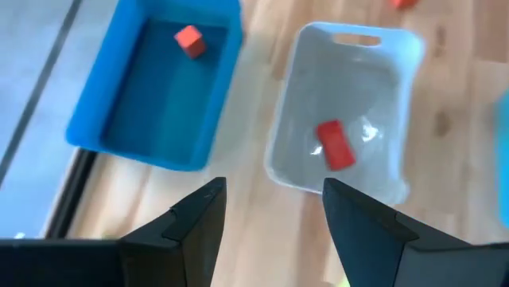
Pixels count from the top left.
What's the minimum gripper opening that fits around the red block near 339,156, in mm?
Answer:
32 mm or so.
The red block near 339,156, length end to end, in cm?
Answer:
Best guess, 6.3 cm.
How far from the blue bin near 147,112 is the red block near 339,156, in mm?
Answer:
I get 290 mm.
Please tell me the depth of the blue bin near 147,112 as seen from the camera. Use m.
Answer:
The depth is 0.397 m.
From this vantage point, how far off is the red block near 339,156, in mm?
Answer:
321 mm from the camera.
